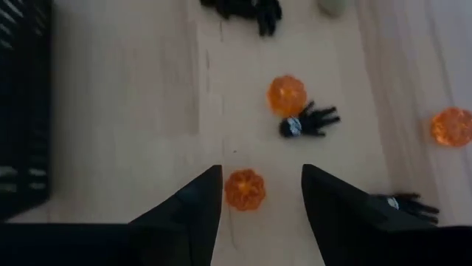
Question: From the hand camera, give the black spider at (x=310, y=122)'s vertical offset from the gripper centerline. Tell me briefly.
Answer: The black spider at (x=310, y=122) is 1.4 centimeters up.

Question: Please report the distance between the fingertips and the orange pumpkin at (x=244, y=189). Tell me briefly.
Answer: Around 2.5 centimeters, I'd say.

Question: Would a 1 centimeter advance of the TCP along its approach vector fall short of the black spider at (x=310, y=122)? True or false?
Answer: true

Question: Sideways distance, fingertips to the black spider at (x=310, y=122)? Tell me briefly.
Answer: Best guess: 3.0 centimeters to the right.

